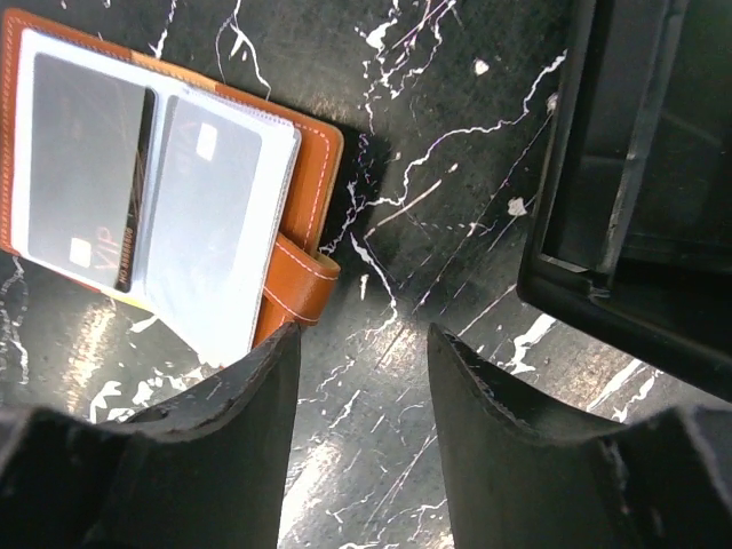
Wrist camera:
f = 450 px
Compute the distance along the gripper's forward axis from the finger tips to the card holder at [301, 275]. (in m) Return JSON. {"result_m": 0.015}
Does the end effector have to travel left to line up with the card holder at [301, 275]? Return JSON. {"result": true}
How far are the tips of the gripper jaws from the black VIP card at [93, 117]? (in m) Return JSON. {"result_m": 0.137}
